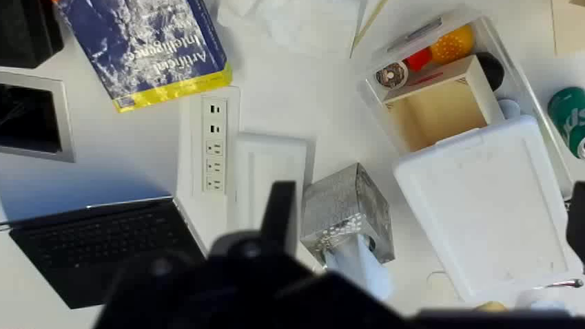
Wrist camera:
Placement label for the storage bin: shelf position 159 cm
Depth to the book seen at x=133, y=10, please. (Unit: mm) 686 millimetres
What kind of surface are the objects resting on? A white tabletop
Pixel x=156, y=14 further away than pixel x=121, y=140? no
What is the depth value of the white lid seen at x=488, y=209? (Unit: mm) 719 millimetres
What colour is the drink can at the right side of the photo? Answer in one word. Green
Compare the depth of the tissue box seen at x=347, y=214 and pixel x=32, y=237; which is closer to the camera? the tissue box seen at x=347, y=214
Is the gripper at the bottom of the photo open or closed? It looks open
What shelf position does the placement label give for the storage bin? The label gives a shelf position of 159 cm.
